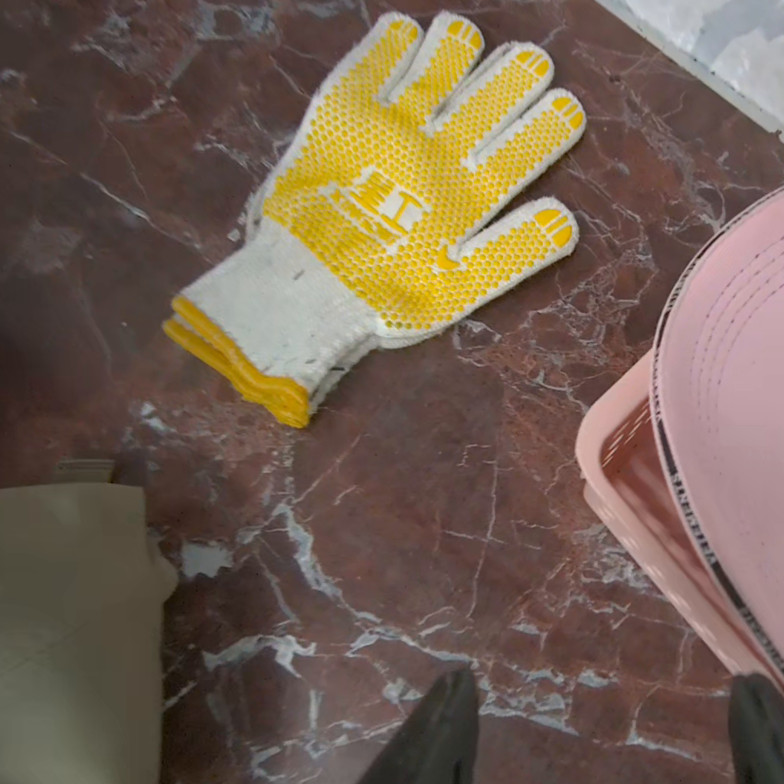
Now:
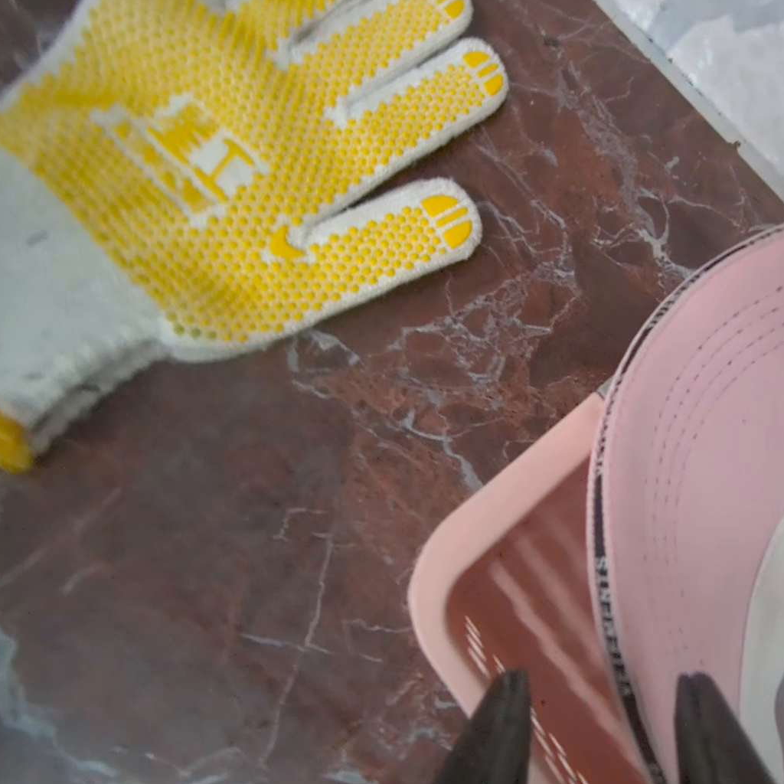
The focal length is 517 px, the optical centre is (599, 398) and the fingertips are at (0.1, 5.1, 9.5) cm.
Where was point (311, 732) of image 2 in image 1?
[499, 597]
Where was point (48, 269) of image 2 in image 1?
[308, 293]
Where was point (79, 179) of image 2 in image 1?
[316, 233]
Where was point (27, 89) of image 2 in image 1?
[278, 179]
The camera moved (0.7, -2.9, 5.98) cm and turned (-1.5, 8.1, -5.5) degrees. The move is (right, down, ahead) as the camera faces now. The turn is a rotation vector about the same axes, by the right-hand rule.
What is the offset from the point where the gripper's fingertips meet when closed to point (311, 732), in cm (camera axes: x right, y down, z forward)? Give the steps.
In image 1: (499, 597)
Lens distortion: small
Corrected for the turn = (499, 597) rotated by (1.5, -8.1, 5.5) degrees = (403, 575)
Disparity in y = 575 - 732 = -157 px
Pixels from centre = 575 - 398 = 177 px
Depth = (focal length * move down - pixels from centre * move ahead) / disparity = (517 * (-2.9) - 177 * 5.98) / (-157) = (-1499.3 - 1058.46) / (-157) = -2557.76 / (-157) = 16.3 cm
Right of the camera: about -9.1 cm
Down from the camera: about 9.8 cm
From the fingertips = (right, down, depth) - fingertips = (-9.1, 9.8, 16.3) - (0.1, 5.1, 9.5) = (-9.2, 4.7, 6.8) cm
Between the fingers? no
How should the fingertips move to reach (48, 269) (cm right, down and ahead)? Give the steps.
In image 1: (308, 293)
Lens distortion: small
Corrected for the turn = (308, 293) rotated by (1.5, -8.1, 5.5) degrees = (214, 234)
Disparity in x = 214 - 48 = 166 px
Pixels from centre = 214 - 599 = -385 px
Depth = (focal length * move right - pixels from centre * move ahead) / disparity = (517 * 0.7 - (-385) * 5.98) / 166 = (361.9 - (-2302.3)) / 166 = 2664.2 / 166 = 16.0 cm
Right of the camera: about -17.1 cm
Down from the camera: about -3.8 cm
From the fingertips = (right, down, depth) - fingertips = (-17.1, -3.8, 16.0) - (0.1, 5.1, 9.5) = (-17.2, -8.9, 6.5) cm
Between the fingers? no
